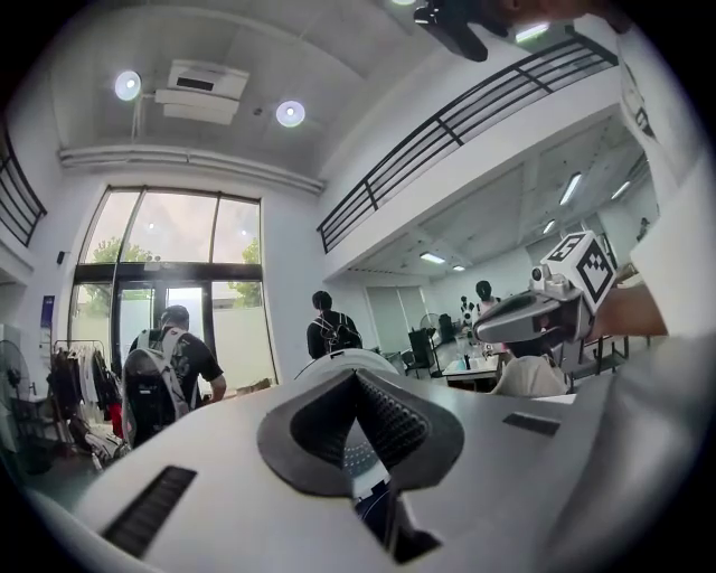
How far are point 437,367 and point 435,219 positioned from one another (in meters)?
3.21

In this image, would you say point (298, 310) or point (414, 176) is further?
point (298, 310)

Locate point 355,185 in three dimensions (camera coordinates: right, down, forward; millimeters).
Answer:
(22, -1995, 2982)

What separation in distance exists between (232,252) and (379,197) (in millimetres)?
2756

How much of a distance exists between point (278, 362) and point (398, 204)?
2900mm

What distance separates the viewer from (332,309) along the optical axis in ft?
10.94

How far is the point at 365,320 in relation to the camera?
12.313ft

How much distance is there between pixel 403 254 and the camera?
12.262 feet

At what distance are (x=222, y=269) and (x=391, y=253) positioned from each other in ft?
10.64

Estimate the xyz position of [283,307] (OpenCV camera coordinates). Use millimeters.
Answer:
(-1190, 327, 2725)

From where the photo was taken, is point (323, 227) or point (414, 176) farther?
point (323, 227)

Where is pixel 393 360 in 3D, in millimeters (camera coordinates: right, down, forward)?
(783, 1463, 3178)

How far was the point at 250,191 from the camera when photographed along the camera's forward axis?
307.4 cm

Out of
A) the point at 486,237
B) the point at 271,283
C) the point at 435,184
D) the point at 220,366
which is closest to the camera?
the point at 435,184

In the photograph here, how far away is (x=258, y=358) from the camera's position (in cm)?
240.6

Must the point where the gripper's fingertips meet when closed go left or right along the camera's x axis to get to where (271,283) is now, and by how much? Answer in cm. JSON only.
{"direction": "left", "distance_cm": 142.3}

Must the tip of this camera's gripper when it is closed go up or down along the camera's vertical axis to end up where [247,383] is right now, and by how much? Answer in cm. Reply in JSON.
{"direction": "down", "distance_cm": 142.0}

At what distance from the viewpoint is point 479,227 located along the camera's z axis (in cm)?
300.5

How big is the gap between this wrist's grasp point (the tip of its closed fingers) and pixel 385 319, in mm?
4245

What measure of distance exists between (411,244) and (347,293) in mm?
1710

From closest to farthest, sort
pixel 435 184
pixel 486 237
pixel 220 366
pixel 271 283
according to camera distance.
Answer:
pixel 435 184
pixel 220 366
pixel 271 283
pixel 486 237

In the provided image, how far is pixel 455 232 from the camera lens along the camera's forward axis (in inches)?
121.24

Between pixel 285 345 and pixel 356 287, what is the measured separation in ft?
6.74

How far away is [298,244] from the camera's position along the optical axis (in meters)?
3.33

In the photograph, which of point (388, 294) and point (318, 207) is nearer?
point (318, 207)

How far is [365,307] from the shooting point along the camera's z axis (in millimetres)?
3895

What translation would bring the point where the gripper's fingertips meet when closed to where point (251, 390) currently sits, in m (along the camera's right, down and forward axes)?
(-0.925, 0.859, 1.127)
